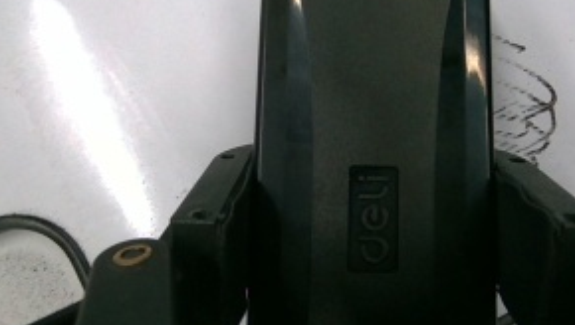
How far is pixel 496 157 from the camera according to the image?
8.2 centimetres

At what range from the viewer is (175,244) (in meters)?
0.06

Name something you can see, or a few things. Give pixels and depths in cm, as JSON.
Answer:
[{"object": "eraser", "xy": [375, 86], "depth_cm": 7.8}, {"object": "board", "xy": [100, 86], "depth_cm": 12.1}, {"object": "dark ink scribble", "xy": [522, 106], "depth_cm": 11.5}]

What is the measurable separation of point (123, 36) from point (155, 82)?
16mm

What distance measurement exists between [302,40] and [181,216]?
3.9 centimetres

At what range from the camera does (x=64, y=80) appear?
12.2cm

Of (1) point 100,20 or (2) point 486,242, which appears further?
(1) point 100,20

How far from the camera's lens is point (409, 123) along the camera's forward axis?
7.6 cm

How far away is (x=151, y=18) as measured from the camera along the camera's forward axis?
122mm

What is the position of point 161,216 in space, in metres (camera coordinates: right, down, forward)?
(-0.033, 0.014, 0.117)

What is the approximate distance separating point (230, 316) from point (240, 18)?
0.270ft

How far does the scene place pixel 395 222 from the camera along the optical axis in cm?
7.4

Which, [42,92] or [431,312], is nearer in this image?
[431,312]

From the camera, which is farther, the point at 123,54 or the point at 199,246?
the point at 123,54

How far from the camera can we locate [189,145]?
11.9 centimetres

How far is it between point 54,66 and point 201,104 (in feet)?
0.14

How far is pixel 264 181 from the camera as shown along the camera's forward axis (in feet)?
0.26

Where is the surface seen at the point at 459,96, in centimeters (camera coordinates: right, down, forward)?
(3.1, -1.2, 7.6)
